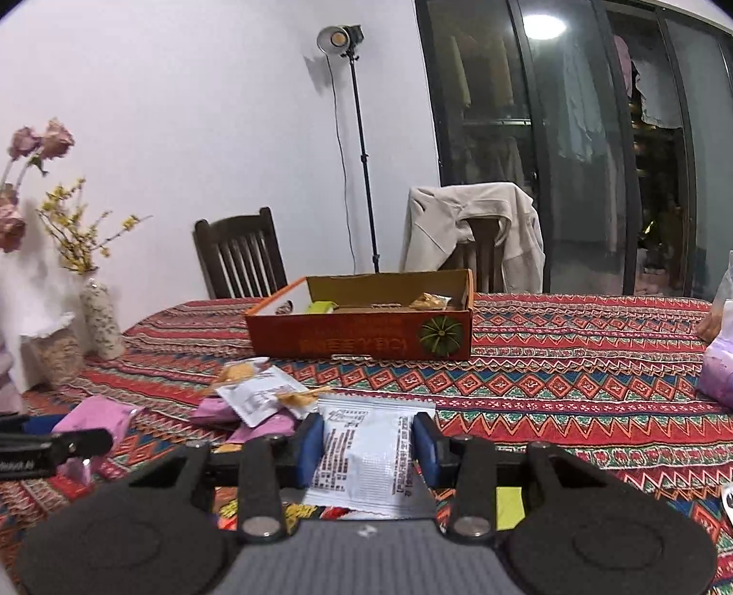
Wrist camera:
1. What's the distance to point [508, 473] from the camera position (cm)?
8
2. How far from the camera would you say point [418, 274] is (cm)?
65
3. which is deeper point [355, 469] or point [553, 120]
point [553, 120]
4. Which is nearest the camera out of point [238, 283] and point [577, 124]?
point [238, 283]
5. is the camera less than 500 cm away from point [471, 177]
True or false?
True.
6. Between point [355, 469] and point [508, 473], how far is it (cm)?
5
